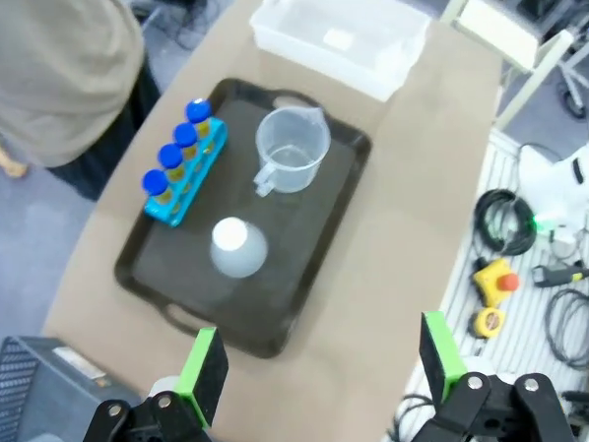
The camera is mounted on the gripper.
Input: Looking at this photo, would you say pixel (x=413, y=44) is nearer to the camera than the blue rack at pixel (x=186, y=175)? (yes/no)
Output: No.
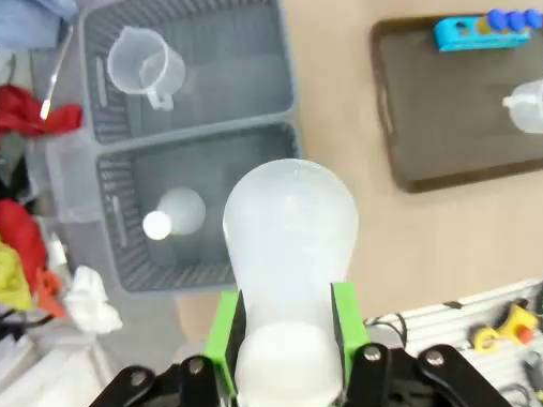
Input: Looking at this photo, would you say the flask at pixel (x=287, y=240) is nearer to the camera than pixel (x=403, y=40)? (yes/no)
Output: Yes.
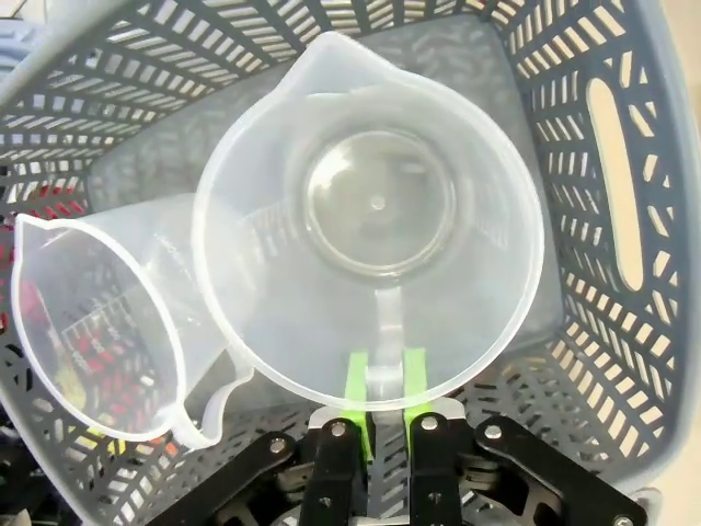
Input: Looking at this photo, would you say pixel (x=572, y=68) is nearer to the camera than pixel (x=524, y=184)? (yes/no)
Output: No.
